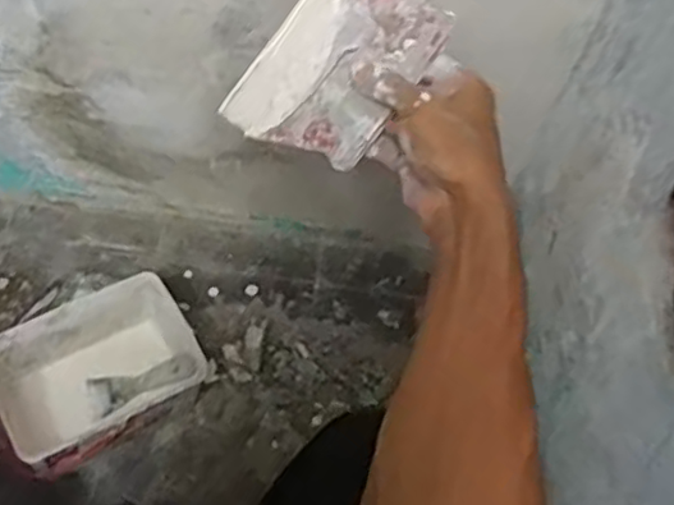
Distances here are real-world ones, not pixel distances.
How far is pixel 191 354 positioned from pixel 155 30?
418 mm

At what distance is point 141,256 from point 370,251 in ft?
1.18

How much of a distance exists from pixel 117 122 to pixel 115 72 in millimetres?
88

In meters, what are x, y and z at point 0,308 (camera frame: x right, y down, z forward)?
(-0.496, 0.084, 1.027)

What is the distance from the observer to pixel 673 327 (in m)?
0.65

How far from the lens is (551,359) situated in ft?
2.89

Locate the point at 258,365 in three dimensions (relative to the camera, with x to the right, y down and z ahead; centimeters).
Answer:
(-11.6, 15.3, 104.3)

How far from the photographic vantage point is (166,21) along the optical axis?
0.85 metres

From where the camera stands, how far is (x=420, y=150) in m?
0.48

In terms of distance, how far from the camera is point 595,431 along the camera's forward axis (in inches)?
30.25

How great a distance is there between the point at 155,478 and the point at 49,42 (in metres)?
0.58

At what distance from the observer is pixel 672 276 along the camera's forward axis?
0.65m

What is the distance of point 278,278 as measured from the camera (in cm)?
114.1

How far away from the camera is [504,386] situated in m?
0.42

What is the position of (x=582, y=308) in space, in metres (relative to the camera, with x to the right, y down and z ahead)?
(0.241, 0.052, 0.815)

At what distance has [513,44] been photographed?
87.0 centimetres
